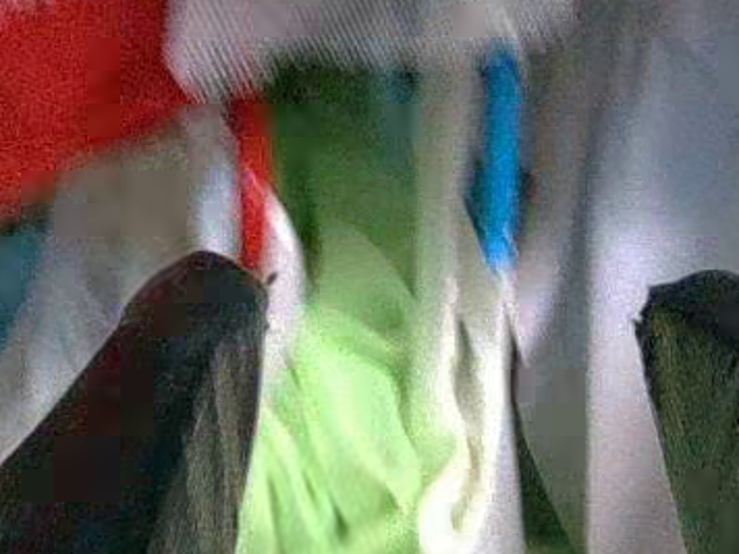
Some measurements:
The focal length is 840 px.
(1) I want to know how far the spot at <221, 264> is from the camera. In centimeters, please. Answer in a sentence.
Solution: Measured from the camera, the spot at <221, 264> is 10.8 centimeters away.
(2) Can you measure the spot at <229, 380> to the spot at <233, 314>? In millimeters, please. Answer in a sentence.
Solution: A string stretched from the spot at <229, 380> to the spot at <233, 314> would measure 9 millimeters.
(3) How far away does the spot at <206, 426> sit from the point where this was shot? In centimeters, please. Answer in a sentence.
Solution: Seen from the camera, the spot at <206, 426> lies at a depth of 7.3 centimeters.
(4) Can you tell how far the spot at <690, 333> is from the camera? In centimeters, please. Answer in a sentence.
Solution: From the lens, the spot at <690, 333> is about 9.0 centimeters away.
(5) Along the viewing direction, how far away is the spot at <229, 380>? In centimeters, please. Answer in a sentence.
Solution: The spot at <229, 380> sits 8.3 centimeters from the camera.
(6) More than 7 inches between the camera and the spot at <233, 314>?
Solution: No.
